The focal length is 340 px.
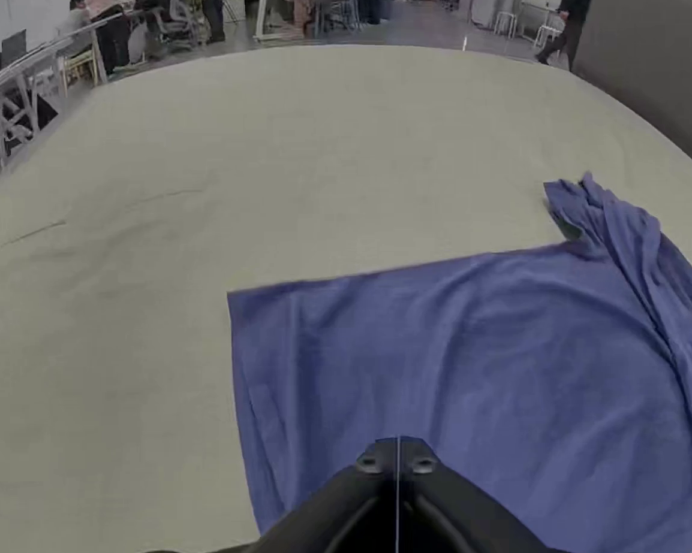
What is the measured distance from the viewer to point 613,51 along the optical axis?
80.0 cm

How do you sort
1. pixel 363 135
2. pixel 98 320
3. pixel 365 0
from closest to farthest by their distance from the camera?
pixel 98 320 → pixel 363 135 → pixel 365 0

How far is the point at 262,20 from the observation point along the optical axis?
327.1 centimetres

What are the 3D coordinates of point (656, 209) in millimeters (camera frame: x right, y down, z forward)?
(530, -125, 417)

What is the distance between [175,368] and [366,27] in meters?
5.19

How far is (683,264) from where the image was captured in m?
0.29

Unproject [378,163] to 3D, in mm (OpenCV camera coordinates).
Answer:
(42, -159, 463)

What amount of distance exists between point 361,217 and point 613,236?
0.31m

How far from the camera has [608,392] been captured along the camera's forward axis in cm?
22.6

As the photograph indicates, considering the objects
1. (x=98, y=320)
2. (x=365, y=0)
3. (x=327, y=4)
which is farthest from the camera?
(x=365, y=0)

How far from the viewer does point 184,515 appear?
0.613 feet

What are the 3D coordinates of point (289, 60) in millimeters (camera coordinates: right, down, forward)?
(-185, -640, 890)

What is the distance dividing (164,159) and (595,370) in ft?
2.13

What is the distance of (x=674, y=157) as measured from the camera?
0.59m

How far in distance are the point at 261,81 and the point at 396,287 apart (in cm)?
70.5

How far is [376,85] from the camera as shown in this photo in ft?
2.32

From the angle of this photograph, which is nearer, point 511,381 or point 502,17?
point 511,381

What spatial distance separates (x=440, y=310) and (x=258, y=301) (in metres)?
0.17

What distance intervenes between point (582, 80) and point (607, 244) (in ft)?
3.85

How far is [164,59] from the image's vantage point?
3.32m

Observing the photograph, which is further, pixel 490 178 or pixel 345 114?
pixel 345 114

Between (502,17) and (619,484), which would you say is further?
(502,17)

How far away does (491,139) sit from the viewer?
53.1cm
